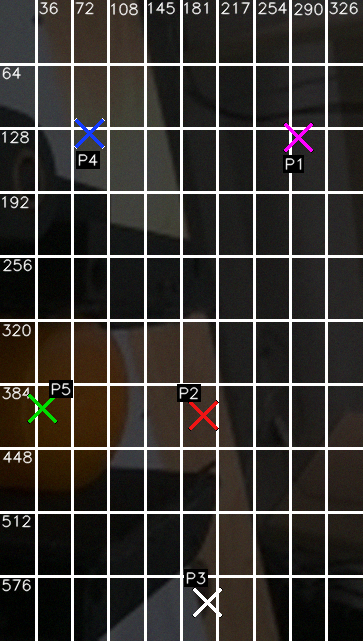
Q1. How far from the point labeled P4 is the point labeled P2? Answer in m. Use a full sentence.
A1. In the real scene, the point labeled P2 and the point labeled P4 are separated by 0.195 meters, point to point.

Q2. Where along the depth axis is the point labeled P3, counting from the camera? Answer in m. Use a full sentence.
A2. The distance between the lens and the point labeled P3 is 0.513 meters.

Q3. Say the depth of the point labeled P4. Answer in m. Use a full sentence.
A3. The range from the camera to the point labeled P4 is 0.402 meters.

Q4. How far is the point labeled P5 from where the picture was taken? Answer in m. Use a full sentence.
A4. The camera is separated from the point labeled P5 by 0.088 meters.

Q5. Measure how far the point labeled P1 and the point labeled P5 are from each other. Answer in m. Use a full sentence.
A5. Measured point to point, the point labeled P1 and the point labeled P5 are 2.153 meters apart.

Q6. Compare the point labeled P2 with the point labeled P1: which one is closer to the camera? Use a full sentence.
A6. Of the point labeled P2 and the point labeled P1, the camera is closer to the point labeled P2.

